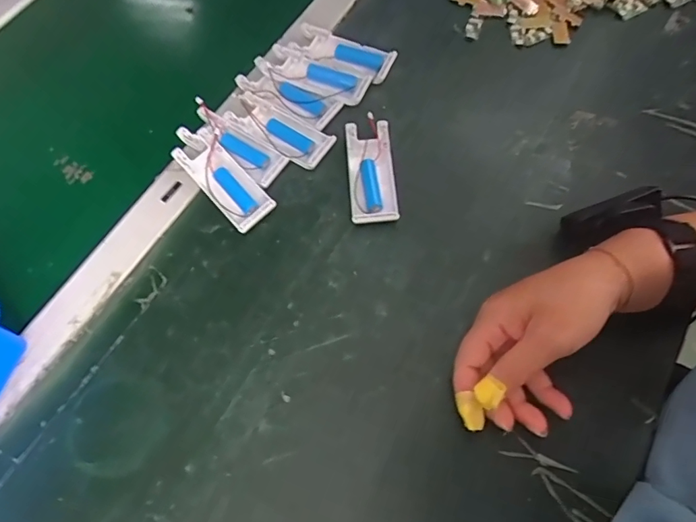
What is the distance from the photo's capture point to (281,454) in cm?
34.5

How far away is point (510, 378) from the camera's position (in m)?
0.318

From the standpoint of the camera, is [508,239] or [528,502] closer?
[528,502]

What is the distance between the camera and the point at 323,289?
400 millimetres

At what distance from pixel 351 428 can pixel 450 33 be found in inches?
16.29

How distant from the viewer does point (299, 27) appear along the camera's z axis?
0.506 meters

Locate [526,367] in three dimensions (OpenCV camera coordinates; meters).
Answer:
(0.116, 0.069, 0.316)

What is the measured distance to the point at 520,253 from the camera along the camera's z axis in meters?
0.401

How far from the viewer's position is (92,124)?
105.0 centimetres

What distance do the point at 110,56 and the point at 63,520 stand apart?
92.4cm

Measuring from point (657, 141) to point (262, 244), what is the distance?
1.204 ft

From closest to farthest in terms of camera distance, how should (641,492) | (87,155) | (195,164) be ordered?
(641,492), (195,164), (87,155)

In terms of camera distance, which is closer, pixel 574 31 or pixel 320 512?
pixel 320 512

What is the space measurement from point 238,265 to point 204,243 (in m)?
0.038

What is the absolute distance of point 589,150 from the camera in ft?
1.465

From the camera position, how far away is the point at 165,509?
1.102 ft

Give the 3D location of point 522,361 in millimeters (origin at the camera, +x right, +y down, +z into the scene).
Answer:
(113, 65, 315)

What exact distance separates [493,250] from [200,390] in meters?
0.259

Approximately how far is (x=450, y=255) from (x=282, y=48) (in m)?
0.271

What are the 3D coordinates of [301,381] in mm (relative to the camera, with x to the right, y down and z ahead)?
(-35, 91, 367)

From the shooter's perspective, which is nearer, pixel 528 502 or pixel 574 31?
pixel 528 502

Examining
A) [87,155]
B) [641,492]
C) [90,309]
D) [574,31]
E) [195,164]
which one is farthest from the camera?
[87,155]

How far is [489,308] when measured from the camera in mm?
334
